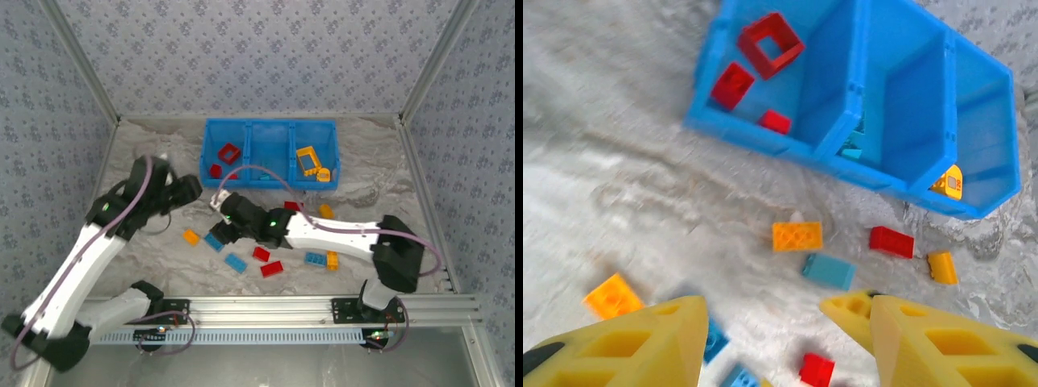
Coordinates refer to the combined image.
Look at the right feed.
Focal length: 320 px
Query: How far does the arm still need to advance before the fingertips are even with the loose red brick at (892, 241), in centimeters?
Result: 29.9
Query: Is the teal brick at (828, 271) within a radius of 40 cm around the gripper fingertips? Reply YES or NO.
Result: YES.
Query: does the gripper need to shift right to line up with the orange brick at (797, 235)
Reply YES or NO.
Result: YES.
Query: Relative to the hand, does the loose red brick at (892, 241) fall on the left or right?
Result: right
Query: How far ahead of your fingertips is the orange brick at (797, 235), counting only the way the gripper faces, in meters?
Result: 0.250
